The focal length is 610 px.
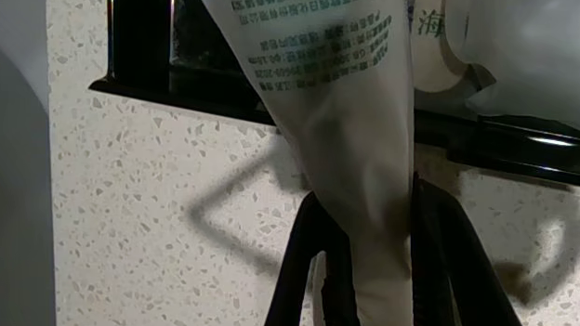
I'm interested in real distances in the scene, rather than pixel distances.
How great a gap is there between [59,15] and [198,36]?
0.254ft

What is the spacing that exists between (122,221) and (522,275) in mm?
189

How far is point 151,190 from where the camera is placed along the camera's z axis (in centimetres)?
29.2

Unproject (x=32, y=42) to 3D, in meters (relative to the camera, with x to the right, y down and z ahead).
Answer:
(-0.222, -0.103, 0.558)

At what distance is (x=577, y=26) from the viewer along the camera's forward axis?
0.621ft

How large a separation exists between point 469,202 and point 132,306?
0.587ft

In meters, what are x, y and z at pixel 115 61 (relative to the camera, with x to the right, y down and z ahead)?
(-0.063, -0.036, 0.233)

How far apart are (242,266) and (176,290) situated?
0.131 ft

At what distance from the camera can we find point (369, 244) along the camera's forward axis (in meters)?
0.132

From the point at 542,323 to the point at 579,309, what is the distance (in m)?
0.016

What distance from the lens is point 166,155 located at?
0.935 ft

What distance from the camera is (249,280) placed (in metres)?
0.287

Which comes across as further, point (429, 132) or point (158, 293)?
point (158, 293)

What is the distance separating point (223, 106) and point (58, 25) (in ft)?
0.339

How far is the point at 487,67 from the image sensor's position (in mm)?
196

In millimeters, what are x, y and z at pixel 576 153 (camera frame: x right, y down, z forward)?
(94, -3, 193)

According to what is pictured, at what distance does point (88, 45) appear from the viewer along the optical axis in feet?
0.931

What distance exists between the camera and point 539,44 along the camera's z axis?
0.191 meters

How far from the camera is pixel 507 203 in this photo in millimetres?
240
